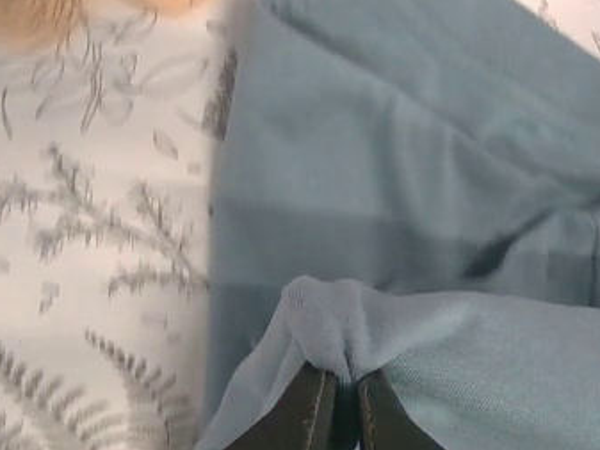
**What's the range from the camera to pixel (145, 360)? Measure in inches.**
It's 9.4 inches away.

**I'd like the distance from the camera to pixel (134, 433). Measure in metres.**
0.247 metres or so.

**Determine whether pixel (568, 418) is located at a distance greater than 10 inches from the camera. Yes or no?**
No.

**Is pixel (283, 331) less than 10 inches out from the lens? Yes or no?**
Yes.

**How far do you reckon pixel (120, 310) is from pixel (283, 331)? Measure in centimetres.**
Around 9.0 centimetres.

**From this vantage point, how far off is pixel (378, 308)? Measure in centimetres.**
It's roughly 14.7 centimetres from the lens.

